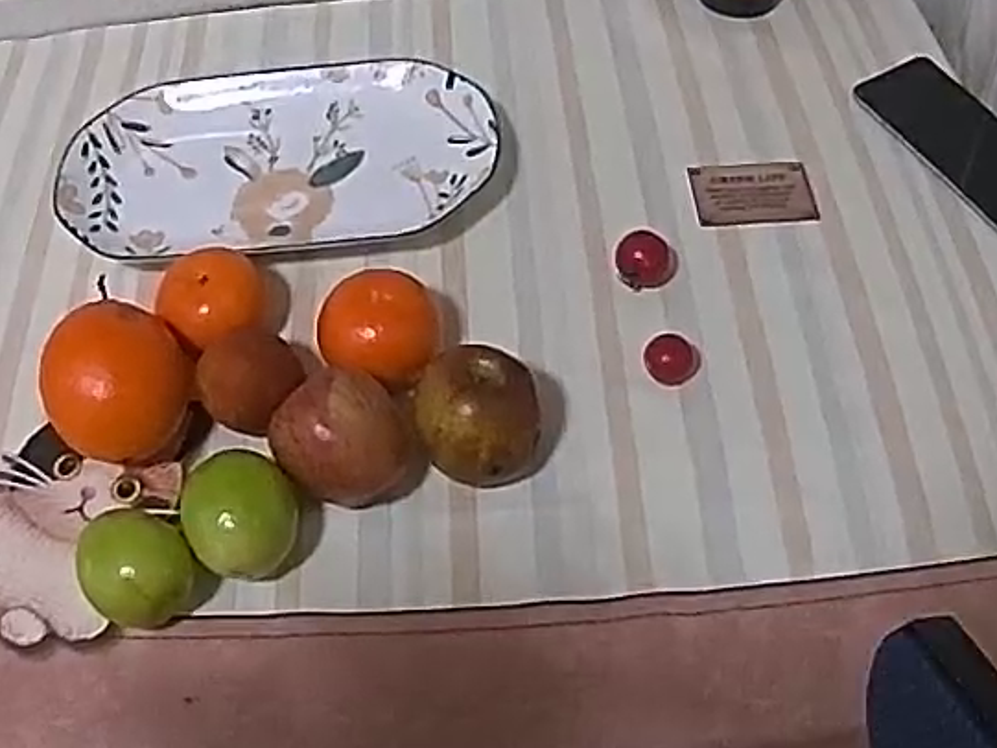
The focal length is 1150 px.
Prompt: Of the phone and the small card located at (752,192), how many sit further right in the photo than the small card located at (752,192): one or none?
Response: One

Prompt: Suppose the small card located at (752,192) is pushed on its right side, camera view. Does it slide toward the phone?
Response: No

